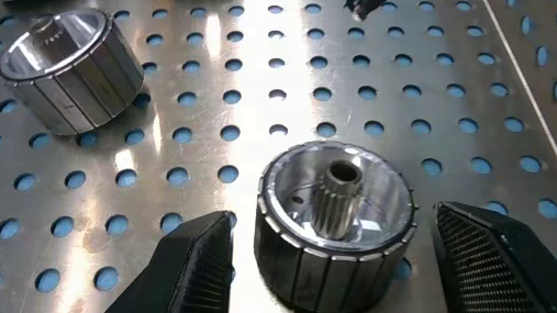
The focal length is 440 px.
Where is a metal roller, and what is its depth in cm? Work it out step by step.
Position in the image: (70, 68)
Opposite edges: (33, 25), (117, 113)
Span in the image = sqrt((117 - 33)^2 + (113 - 25)^2) = 122 px
True span ≈ 3.6 cm
Distance = focal length * true span / span in the image = 440 * 3.6 / 122 = 13.0 cm
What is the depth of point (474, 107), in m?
0.14
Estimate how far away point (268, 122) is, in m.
0.14
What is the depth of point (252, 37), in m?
0.17
